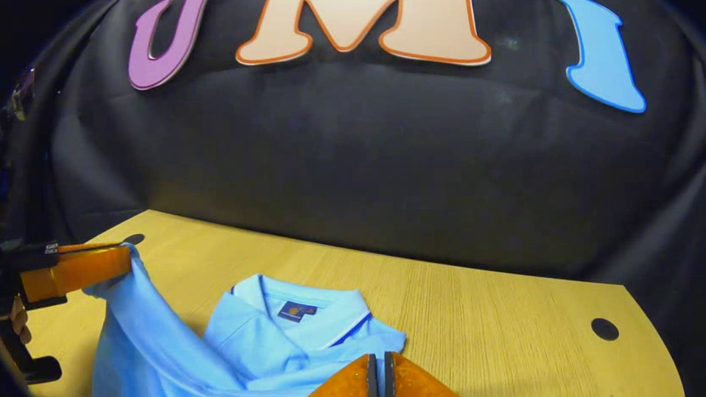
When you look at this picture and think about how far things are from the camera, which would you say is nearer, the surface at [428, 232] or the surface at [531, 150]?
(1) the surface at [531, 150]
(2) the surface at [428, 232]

1

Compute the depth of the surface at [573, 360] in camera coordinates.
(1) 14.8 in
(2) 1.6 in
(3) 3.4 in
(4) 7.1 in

4

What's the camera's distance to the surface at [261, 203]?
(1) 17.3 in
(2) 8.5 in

1

